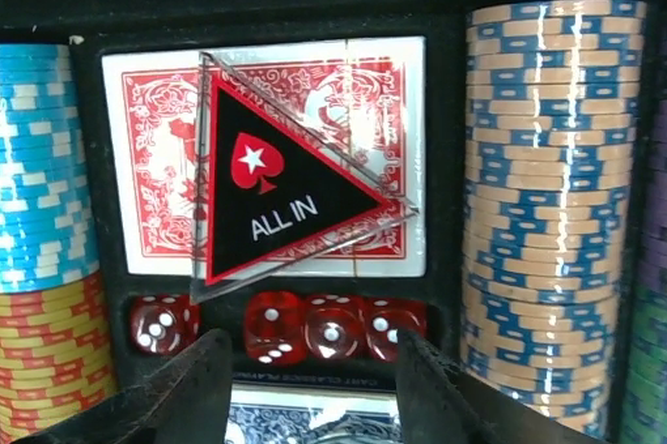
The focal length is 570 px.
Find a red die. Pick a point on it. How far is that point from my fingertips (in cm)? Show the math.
Where the fingertips would meet: at (312, 351), depth: about 14.8 cm
Red die: at (275, 308), depth: about 17.3 cm
Forward = object depth - fingertip depth = 17.3 - 14.8 = 2.5 cm
Right of the fingertips: about -1.2 cm
Down from the fingertips: about -0.8 cm
Total distance = sqrt(forward^2 + right^2 + down^2) = sqrt(2.5^2 + (-1.2)^2 + (-0.8)^2) = 2.9 cm
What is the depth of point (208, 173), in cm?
15.8
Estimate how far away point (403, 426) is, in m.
0.131
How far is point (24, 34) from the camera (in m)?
0.150
